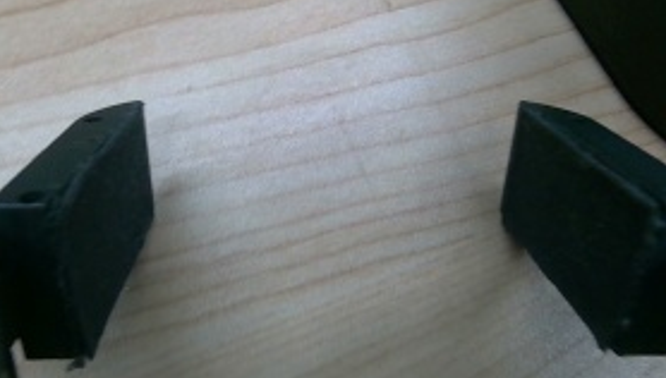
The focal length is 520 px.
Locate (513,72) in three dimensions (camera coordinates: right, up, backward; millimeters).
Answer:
(41, 27, -120)

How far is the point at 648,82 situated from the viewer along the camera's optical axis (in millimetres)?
110

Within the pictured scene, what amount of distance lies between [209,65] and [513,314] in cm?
8.1

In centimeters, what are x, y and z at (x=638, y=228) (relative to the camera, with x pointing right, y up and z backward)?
(3.8, -0.5, -6.8)

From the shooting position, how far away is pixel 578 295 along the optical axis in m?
0.08

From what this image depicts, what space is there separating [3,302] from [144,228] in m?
0.04

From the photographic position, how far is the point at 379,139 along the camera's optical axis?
0.11 m

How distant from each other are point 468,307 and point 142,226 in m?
0.06

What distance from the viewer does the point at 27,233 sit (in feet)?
0.20

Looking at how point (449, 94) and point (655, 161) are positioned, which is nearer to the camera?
point (655, 161)

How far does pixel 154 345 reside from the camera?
0.09 meters

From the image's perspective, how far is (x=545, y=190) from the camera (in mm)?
84

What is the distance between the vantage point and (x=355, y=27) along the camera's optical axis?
121 mm

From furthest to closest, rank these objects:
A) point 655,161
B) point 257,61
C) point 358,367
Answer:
point 257,61 > point 358,367 > point 655,161

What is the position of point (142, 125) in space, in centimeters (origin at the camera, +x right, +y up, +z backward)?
(-3.2, 1.1, -8.5)

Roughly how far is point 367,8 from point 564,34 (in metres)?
0.05

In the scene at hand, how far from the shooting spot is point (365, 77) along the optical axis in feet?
0.38

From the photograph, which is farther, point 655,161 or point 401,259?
point 401,259

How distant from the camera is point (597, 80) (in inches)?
4.73

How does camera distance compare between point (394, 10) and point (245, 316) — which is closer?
point (245, 316)

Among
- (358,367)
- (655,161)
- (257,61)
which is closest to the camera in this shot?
(655,161)

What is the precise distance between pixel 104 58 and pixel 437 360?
94 millimetres
